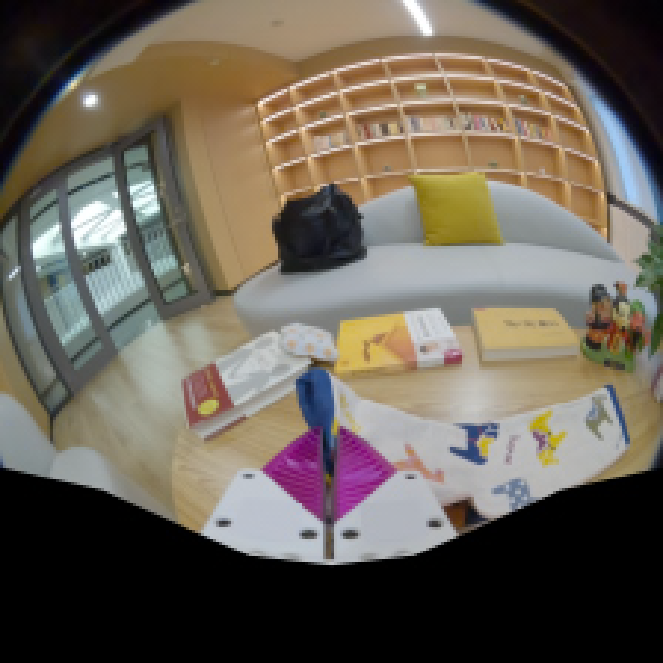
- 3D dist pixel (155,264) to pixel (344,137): 2.40 metres
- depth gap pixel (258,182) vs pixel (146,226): 0.39 metres
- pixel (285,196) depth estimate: 2.69 metres
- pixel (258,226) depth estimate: 2.47 metres
